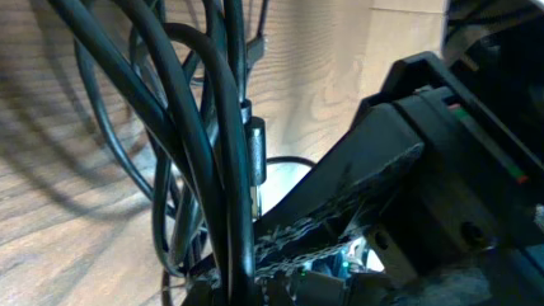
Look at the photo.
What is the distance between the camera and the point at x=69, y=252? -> Around 169 millimetres.
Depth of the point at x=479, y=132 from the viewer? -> Around 125 millimetres.
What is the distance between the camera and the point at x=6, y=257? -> Around 139 millimetres.
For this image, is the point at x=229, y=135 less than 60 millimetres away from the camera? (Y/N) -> N.
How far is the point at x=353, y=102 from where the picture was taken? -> Around 941 millimetres.
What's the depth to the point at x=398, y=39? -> Around 923 millimetres.
